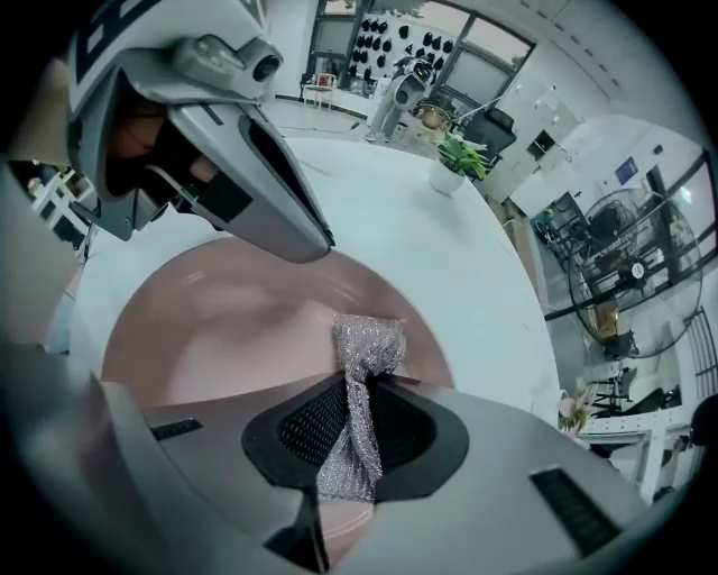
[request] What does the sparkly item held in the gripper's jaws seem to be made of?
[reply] It seems to be made of a glittery, silvery fabric.
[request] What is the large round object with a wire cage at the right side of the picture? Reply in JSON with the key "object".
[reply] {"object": "fan"}
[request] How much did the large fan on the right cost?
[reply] Can't tell from the photo
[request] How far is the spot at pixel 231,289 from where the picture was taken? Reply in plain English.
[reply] I'd say 11.0 cm.
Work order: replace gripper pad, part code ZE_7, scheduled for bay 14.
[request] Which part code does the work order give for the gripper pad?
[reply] ZE_7
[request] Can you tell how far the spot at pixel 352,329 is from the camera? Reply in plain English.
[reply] Around 12.1 cm.
